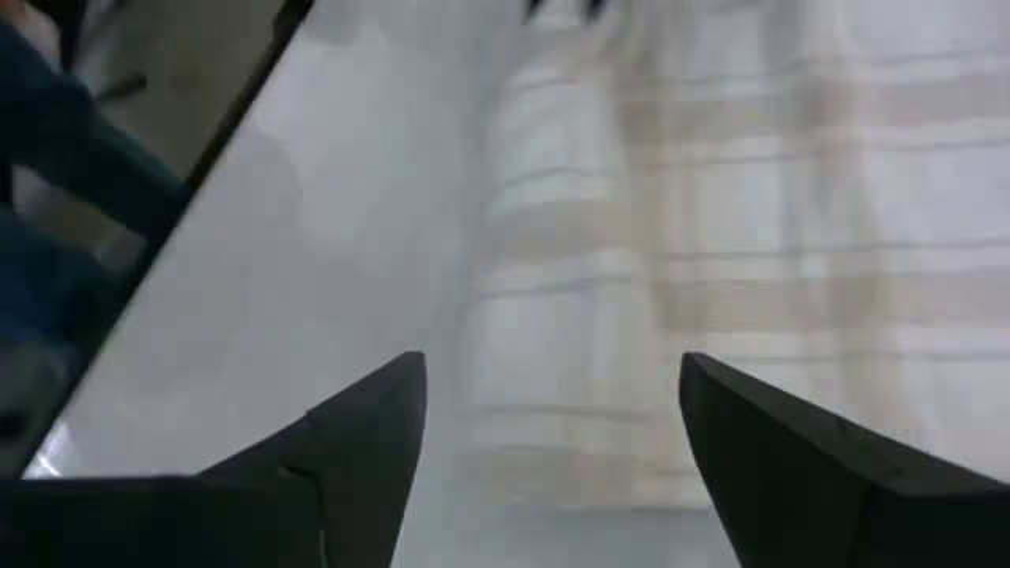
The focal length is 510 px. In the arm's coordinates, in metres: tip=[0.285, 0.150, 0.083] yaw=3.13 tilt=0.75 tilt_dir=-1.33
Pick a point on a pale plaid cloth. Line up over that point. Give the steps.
Pale plaid cloth: pixel (758, 253)
Going straight down, the gripper lands at: (585, 419)
Offset right in the picture ≈ 0.069 m
Offset up in the picture ≈ 0.061 m
Picture right, in the arm's axes = (cos(yaw), sin(yaw)) = (cos(3.13), sin(3.13)) = (-1.000, 0.012)
Picture up, in the arm's axes = (-sin(yaw), cos(yaw)) = (-0.012, -1.000)
Move = offset right * picture right + offset up * picture up = 0.069 * (-1.000, 0.012) + 0.061 * (-0.012, -1.000) = (-0.070, -0.060) m
Target = tip + move = (0.285, 0.150) + (-0.070, -0.060) = (0.215, 0.090) m
Distance to move = sqrt((-0.070)^2 + (-0.060)^2) = 0.092 m
Lined up before moving (within 0.02 m)? 0.092 >= 0.02, so no
